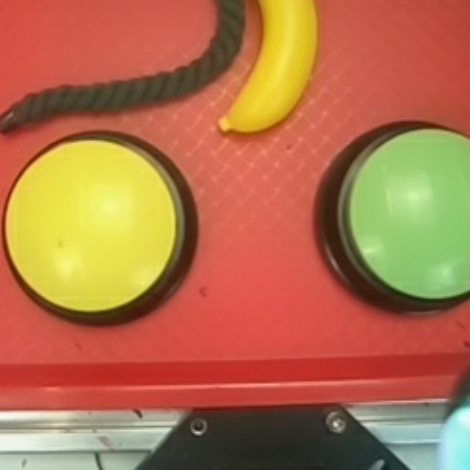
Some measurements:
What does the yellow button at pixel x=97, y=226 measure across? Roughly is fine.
About 7 cm.
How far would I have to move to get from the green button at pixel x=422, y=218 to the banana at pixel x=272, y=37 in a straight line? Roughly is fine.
About 10 cm.
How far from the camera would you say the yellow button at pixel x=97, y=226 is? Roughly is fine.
About 26 cm.
